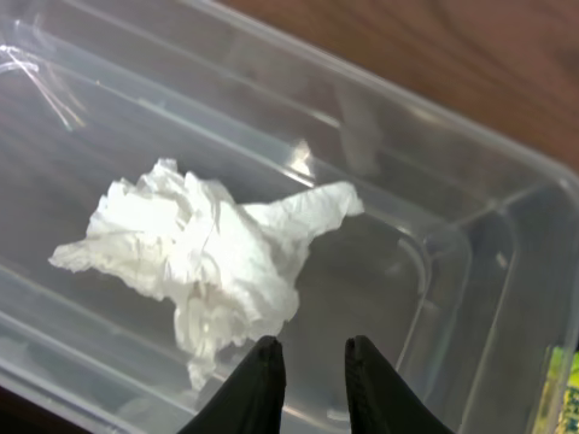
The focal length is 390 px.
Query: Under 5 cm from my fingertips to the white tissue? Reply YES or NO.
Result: NO
